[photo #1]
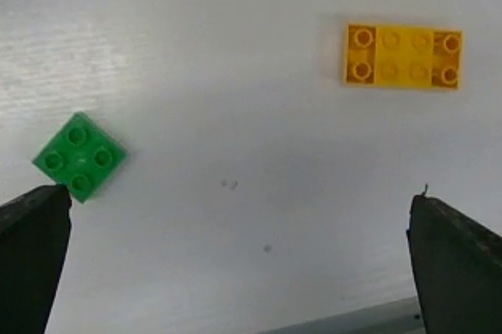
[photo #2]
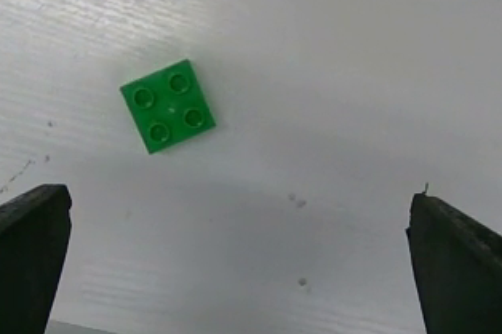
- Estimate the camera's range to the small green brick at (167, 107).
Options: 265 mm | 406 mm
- 265 mm
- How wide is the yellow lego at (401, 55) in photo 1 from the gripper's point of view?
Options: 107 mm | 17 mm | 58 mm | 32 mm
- 32 mm
